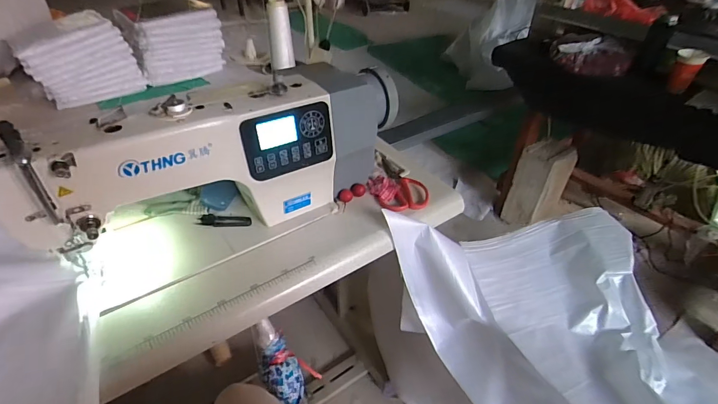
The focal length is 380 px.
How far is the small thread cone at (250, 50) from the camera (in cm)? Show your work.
Edges: (250, 37), (250, 61)
True span across the line of sight ≈ 6.7 cm
Span in the image = 61 − 37 = 24 px
Distance from the camera = focal length × true span / span in the image = 380 × 6.7 / 24 = 106.1 cm
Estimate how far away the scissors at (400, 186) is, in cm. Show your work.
Edges: (374, 168), (427, 205)
True span across the line of sight ≈ 13.5 cm
Span in the image = √((427 − 374)² + (205 − 168)²) = 65 px
Distance from the camera = focal length × true span / span in the image = 380 × 13.5 / 65 = 78.9 cm
